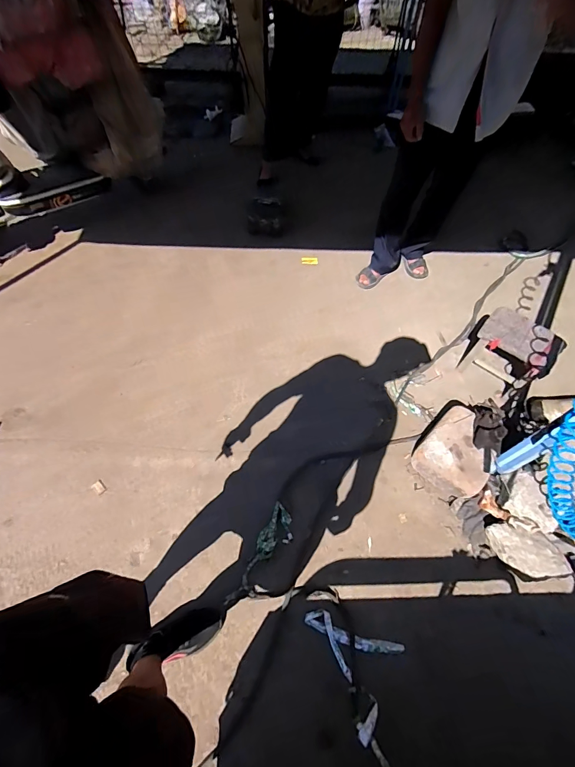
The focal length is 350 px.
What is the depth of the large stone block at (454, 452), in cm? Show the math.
Edge pixels: (448, 406), (448, 499)
Actual span ≈ 34.0 cm
Span in the image = 499 - 406 = 93 px
Depth = focal length * actual span / span in the image = 350 * 34.0 / 93 = 128.0 cm
